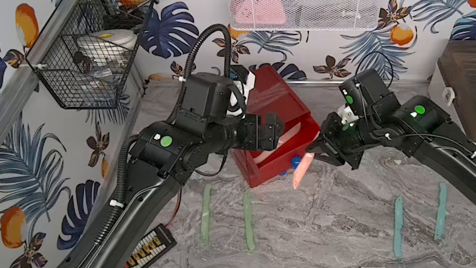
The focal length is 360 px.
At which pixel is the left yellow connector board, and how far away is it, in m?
(168, 241), 0.876 m
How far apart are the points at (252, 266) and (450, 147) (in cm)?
57.7
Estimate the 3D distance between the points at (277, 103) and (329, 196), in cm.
29.9
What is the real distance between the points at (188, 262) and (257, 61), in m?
0.66
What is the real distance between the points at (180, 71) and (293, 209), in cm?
65.2
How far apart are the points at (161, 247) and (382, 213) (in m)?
0.57
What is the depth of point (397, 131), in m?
0.51
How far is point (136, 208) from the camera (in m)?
0.43
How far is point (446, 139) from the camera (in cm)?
48.3
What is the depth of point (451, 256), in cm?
87.2
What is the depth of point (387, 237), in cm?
90.1
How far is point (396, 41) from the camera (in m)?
1.15
